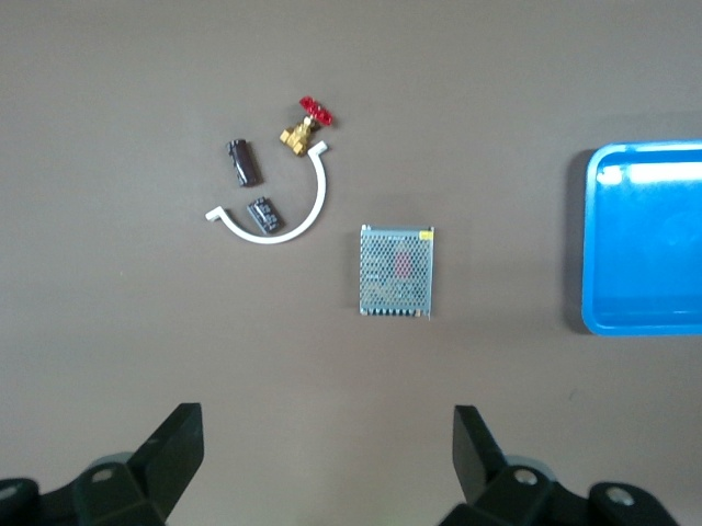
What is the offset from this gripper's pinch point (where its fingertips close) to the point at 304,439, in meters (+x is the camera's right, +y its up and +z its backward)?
(-0.068, -0.206, -0.496)

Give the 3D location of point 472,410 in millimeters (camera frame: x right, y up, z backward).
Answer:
(39, -48, -142)

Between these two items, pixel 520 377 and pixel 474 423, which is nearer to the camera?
pixel 474 423

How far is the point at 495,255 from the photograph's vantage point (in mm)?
614

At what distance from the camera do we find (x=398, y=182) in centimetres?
60.8

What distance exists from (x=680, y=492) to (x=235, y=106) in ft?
2.888

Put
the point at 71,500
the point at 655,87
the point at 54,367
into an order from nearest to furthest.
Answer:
the point at 71,500, the point at 655,87, the point at 54,367

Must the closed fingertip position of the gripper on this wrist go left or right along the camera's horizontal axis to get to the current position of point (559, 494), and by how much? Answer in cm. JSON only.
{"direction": "right", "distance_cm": 6.1}

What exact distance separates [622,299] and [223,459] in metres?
0.653

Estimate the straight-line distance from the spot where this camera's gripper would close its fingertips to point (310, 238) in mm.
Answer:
473

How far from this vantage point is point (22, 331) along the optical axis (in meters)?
0.658

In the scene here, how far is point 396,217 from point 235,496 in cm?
51.1

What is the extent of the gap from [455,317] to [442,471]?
9.69 inches

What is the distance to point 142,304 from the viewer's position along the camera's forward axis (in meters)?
0.645

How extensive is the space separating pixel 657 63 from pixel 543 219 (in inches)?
10.05

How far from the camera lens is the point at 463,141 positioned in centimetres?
59.7

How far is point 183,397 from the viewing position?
66.1 cm

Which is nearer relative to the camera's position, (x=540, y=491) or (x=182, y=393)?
(x=540, y=491)

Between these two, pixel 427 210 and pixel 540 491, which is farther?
pixel 427 210

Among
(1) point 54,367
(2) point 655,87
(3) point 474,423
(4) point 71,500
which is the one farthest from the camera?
(1) point 54,367

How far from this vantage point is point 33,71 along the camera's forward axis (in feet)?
2.003

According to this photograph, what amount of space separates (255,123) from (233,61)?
0.090m

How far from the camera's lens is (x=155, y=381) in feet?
2.164

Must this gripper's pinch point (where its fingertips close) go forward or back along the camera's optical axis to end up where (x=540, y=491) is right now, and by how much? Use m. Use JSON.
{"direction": "back", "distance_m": 0.065}

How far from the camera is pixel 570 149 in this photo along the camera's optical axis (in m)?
0.592

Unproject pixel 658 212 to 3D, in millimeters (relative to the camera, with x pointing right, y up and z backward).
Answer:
(430, 79, -595)

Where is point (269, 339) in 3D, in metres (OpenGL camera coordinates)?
(-0.129, -0.108, -0.644)
